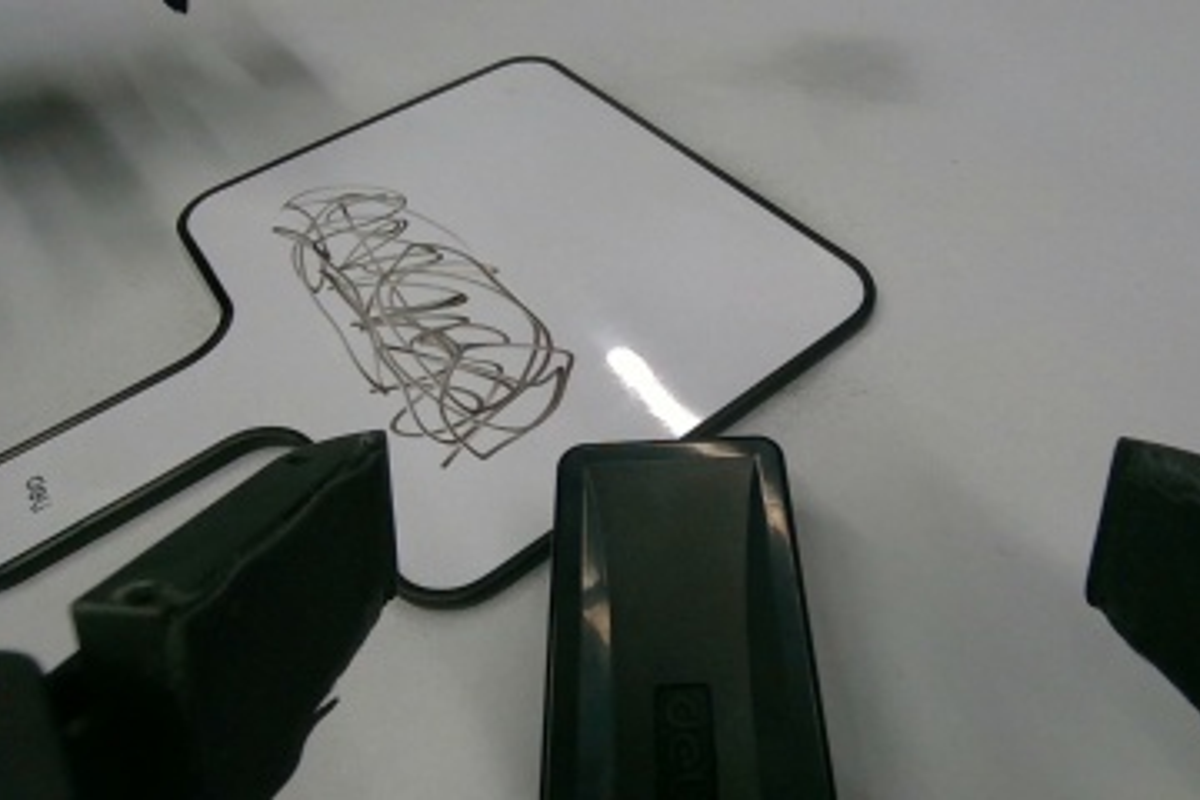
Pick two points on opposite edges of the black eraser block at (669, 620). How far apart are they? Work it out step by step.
Real size: about 4.6 cm
Edges: (551, 620), (805, 620)
Apparent size = 805 - 551 = 254 px
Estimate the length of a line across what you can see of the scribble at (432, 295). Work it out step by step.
Real size: about 5.1 cm
Edges: (356, 363), (476, 257)
Apparent size = sqrt((476 - 356)^2 + (363 - 257)^2) = 160 px
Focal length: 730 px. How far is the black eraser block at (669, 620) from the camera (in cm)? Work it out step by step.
Distance = focal length * real size / apparent size = 730 * 4.6 / 254 = 13.2 cm
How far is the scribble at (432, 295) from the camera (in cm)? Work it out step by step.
Distance = focal length * real size / apparent size = 730 * 5.1 / 160 = 23.3 cm
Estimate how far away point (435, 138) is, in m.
0.281
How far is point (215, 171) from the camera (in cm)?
28.5
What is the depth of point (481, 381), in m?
0.205
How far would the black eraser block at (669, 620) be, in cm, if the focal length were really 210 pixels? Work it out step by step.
Distance = focal length * real size / apparent size = 210 * 4.6 / 254 = 3.8 cm
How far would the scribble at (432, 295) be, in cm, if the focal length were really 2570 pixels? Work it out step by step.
Distance = focal length * real size / apparent size = 2570 * 5.1 / 160 = 81.9 cm
